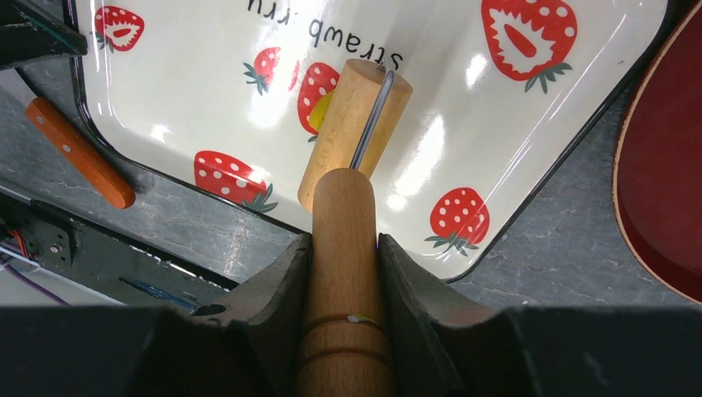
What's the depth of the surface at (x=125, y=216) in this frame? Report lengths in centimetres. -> 37.7 centimetres
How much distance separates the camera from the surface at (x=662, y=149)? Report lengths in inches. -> 9.0 inches
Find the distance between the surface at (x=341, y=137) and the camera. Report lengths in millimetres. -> 198 millimetres
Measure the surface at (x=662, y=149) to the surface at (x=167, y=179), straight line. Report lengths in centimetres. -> 37.7 centimetres
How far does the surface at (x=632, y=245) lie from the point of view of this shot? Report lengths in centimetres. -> 24.4 centimetres
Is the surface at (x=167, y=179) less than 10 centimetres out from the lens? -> No
